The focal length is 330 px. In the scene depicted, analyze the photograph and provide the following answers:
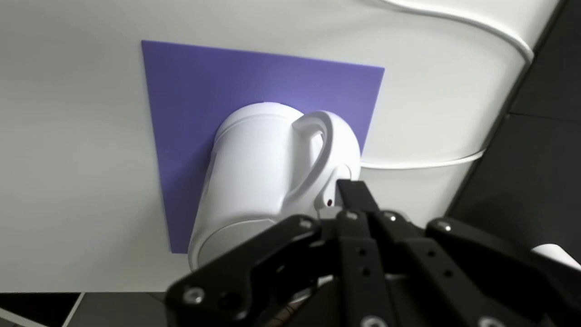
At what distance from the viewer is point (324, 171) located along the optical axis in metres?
0.241

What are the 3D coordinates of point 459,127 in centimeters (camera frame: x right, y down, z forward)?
(20.4, -4.6, 40.6)

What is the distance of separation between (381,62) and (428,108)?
0.084m

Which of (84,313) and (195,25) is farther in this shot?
(84,313)

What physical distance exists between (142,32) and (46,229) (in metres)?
0.351

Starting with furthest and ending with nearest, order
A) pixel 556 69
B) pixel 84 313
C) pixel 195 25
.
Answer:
pixel 84 313 > pixel 556 69 > pixel 195 25

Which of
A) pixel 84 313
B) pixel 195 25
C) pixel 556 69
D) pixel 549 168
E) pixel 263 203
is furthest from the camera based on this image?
pixel 84 313

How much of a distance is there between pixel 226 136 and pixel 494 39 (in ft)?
0.981

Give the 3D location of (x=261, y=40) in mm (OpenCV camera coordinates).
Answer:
(-31, -129, 345)

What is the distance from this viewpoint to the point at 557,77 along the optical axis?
0.363 meters

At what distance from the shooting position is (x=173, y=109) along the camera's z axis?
387 mm

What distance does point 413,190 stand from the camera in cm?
46.3

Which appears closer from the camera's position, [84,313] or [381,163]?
[381,163]

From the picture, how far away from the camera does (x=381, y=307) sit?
0.241 feet

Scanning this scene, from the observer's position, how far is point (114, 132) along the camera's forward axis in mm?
405

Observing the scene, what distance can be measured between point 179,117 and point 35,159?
0.203 metres

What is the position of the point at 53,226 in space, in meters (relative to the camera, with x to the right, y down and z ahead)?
(-0.353, 0.092, 0.493)

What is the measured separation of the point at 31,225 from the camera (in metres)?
0.491

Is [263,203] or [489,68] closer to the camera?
[263,203]

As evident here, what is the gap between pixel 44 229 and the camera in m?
0.495

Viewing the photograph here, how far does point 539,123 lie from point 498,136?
0.046 m

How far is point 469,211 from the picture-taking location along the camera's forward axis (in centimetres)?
47.7

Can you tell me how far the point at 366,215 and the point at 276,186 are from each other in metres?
0.139
